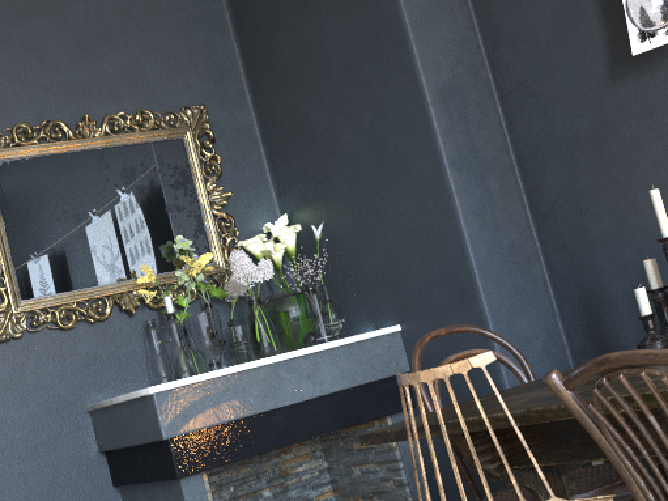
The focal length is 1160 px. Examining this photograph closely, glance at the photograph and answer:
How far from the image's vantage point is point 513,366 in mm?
3322

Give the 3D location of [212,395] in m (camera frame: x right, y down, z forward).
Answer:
(-0.40, 0.47, 3.76)

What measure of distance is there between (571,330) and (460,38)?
106 cm

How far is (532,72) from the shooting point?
3.84m

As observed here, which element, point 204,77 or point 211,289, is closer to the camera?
point 211,289

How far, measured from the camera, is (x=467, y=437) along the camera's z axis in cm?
222

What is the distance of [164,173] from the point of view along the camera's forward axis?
4497mm

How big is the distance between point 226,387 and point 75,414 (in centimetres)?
68

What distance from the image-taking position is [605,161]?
3645 millimetres

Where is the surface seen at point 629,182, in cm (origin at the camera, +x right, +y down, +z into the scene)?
(91, -21, 358)

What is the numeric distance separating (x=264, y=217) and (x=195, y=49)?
2.44ft

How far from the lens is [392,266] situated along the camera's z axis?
4.17 metres

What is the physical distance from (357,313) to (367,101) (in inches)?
32.2

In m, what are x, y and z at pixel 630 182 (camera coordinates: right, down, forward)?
(0.91, -0.21, 3.58)

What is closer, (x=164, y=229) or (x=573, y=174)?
(x=573, y=174)

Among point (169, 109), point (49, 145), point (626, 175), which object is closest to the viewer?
point (626, 175)

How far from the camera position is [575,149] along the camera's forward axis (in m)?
3.74

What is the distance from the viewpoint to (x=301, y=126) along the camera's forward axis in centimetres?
451

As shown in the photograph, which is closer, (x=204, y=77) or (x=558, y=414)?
(x=558, y=414)

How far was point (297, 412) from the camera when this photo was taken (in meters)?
3.93

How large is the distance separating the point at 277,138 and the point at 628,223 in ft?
5.24

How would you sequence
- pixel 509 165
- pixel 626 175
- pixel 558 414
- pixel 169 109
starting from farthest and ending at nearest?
1. pixel 169 109
2. pixel 509 165
3. pixel 626 175
4. pixel 558 414

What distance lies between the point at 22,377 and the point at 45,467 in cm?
32
